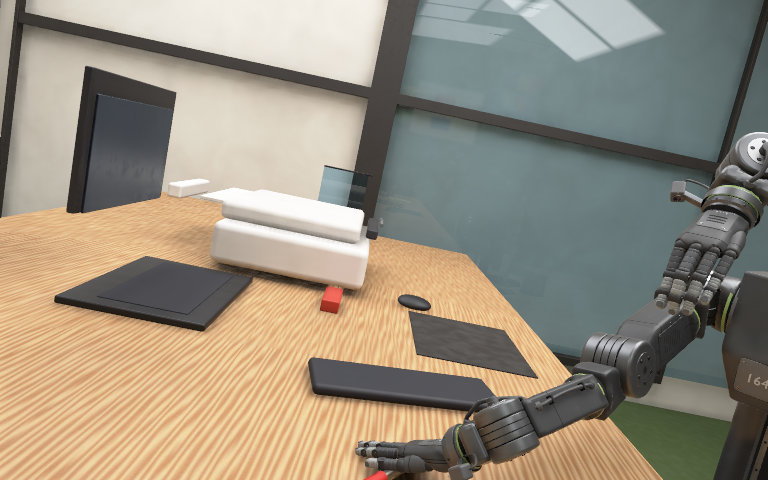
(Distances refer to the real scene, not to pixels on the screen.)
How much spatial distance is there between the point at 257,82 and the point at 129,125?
200.2 cm

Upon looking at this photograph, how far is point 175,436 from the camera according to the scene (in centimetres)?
81.3

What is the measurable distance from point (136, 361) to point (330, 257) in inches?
31.34

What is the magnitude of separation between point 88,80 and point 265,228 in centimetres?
72.6

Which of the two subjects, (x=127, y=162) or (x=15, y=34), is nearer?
(x=127, y=162)

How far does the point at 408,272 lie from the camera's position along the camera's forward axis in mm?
2360

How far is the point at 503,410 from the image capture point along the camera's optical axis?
0.735 m

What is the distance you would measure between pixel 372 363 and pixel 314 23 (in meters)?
2.463

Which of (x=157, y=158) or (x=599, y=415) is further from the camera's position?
(x=157, y=158)

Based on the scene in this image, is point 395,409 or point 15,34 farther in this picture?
point 15,34

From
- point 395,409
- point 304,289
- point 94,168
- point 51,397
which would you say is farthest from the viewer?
point 304,289

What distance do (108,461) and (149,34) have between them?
3.008 m

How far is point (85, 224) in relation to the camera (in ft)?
6.535

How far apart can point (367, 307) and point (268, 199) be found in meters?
0.589

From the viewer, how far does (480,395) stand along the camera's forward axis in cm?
114.5

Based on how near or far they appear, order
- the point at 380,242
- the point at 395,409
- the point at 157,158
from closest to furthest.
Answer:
the point at 395,409 → the point at 157,158 → the point at 380,242

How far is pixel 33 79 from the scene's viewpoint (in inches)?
127.21

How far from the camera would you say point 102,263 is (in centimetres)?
157.4

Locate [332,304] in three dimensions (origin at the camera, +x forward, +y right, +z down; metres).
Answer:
(1.557, -0.139, 0.174)

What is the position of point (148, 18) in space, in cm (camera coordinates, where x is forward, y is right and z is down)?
(318.9, -130.0, -122.3)

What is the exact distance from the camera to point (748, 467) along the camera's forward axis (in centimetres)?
116.3

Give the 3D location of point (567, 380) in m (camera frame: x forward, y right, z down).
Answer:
(0.887, 0.282, 0.216)

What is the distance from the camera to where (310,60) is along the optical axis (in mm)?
3230
